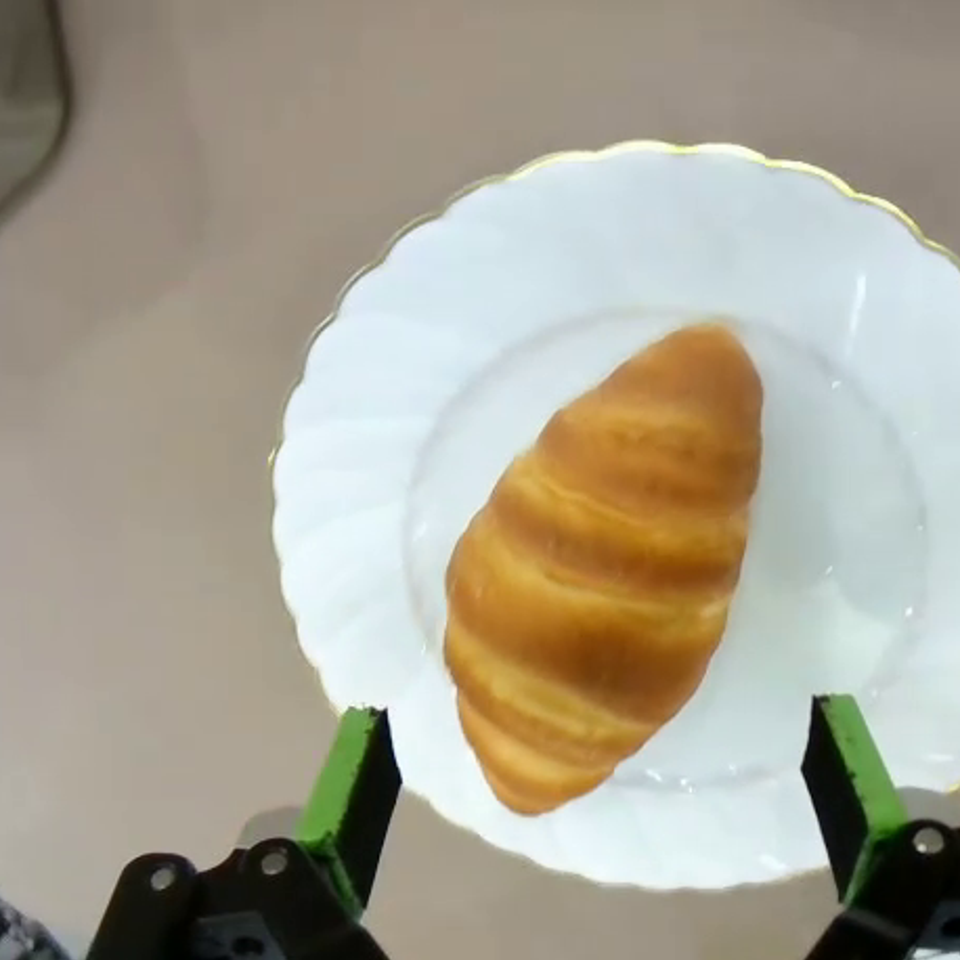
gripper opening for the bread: 6.5 centimeters
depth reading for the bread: 16.2 centimeters
